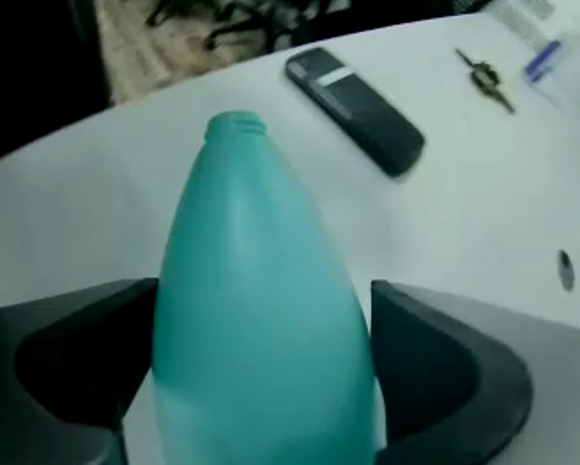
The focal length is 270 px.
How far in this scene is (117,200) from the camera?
0.159 meters

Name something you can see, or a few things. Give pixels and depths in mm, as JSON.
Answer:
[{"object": "teal spray bottle", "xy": [260, 352], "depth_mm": 67}]

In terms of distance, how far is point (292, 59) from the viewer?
24.2cm

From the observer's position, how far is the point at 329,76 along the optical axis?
9.72 inches

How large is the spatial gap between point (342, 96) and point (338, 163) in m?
0.076

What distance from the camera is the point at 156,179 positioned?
173 mm

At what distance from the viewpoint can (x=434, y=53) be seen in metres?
0.373

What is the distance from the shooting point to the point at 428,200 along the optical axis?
25.2cm

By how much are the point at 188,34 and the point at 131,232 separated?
1.724 metres

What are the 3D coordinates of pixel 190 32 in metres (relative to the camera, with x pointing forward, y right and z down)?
(1.279, -0.624, -1.222)

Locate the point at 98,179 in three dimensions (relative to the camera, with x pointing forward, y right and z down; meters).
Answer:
(0.157, -0.133, -0.030)

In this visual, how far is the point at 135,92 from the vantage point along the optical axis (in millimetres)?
1079

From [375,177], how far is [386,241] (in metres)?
0.059

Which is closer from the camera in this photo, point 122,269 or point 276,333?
point 276,333

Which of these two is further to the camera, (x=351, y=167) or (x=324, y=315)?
(x=351, y=167)

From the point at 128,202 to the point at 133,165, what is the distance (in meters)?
0.030

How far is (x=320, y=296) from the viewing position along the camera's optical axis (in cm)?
7.1

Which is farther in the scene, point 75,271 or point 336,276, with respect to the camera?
point 75,271
